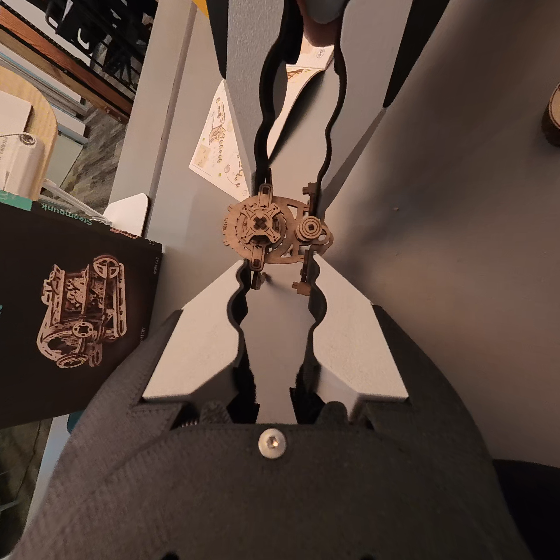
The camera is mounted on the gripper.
What's the range from the camera to the wooden gear assembly near 272,233? [meters] Digits only. -> 0.137
So how far away from us is the desk near 454,242 in this picture? [meters] Digits only. -> 0.147
Can you tell how much farther the camera is from point 13,147 than from point 364,385? [meters] Digits only. -> 0.181
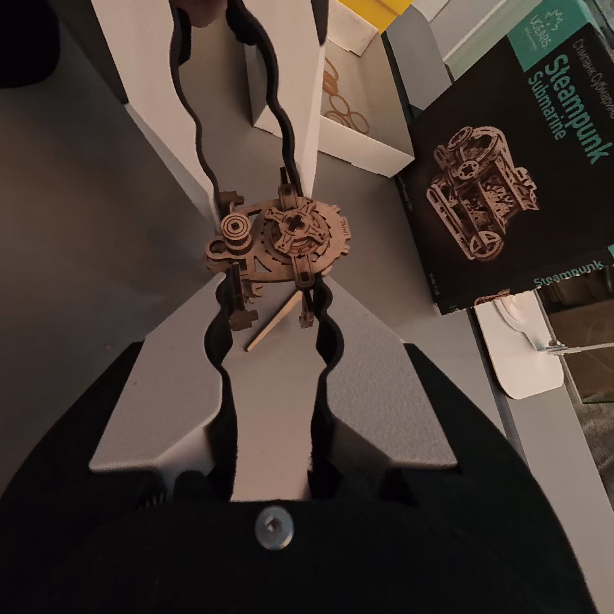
What's the range from the camera to point 45,176? [meters] Digits only. -> 0.161
So how far away from us is the dark model-kit box near 533,173 in this picture? [meters] Digits only. -> 0.264
Can you tell how much farther the camera is from point 461,298 than from point 18,396? [meters] Digits only. -> 0.184
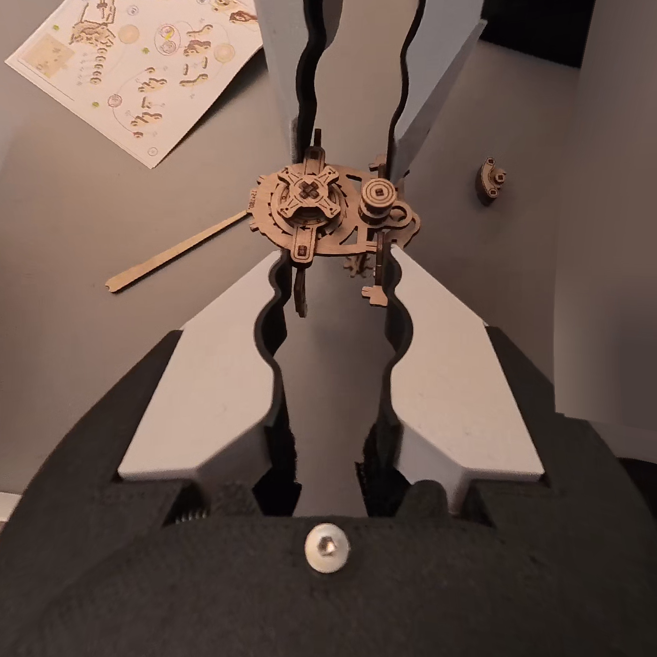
What's the range from the camera to the thin wooden stick near 176,249? [meters] Digits only. -> 0.236
So how far away from us is point 61,404 in this picture? [meters] Digits only. -> 0.224
Can you tell how much farther the camera is from point 232,64 than from point 227,442? [meters] Digits only. -> 0.180
